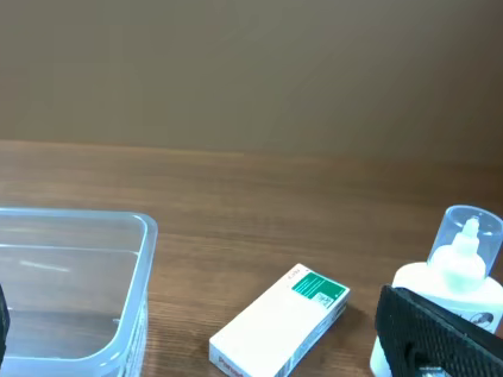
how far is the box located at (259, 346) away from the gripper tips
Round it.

8 in.

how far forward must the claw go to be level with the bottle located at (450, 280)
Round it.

4 in.

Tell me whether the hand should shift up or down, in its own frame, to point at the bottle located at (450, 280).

Down.

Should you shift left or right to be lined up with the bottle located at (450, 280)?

Right.

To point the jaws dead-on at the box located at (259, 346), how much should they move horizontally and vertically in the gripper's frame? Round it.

2 in to the right, 6 in down.

